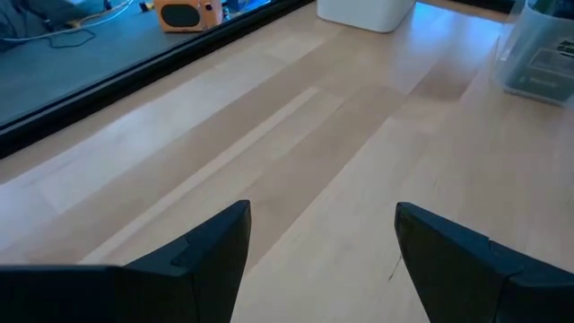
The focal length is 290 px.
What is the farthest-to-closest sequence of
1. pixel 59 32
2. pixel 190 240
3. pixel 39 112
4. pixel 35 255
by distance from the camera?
1. pixel 59 32
2. pixel 39 112
3. pixel 35 255
4. pixel 190 240

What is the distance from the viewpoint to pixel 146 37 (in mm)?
2179

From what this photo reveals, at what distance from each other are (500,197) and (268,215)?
185 millimetres

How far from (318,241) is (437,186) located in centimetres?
11.2

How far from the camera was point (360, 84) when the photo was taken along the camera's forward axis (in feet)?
1.093

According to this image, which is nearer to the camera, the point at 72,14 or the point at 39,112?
the point at 39,112

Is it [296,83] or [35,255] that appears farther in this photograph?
[296,83]

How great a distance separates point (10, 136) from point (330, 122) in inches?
11.43

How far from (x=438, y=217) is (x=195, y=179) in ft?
0.642

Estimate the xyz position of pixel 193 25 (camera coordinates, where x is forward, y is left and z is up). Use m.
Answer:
(2.169, 0.725, 1.046)

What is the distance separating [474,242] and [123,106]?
33.4cm

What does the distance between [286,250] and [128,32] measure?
2.610m

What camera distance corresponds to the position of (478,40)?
0.408 meters

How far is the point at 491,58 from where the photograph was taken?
37.4 centimetres

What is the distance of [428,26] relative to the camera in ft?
1.429

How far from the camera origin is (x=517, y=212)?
0.222 metres

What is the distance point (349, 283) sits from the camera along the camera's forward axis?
18.6 cm

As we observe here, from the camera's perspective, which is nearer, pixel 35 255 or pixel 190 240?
pixel 190 240

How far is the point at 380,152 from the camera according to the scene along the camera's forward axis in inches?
10.33

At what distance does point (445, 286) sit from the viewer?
0.076m

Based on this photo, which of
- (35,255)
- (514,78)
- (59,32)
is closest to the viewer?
(35,255)

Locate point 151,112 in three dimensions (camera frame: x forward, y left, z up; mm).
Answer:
(300, 144, 54)

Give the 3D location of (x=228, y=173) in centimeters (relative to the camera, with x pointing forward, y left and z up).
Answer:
(24.6, 5.2, -0.7)
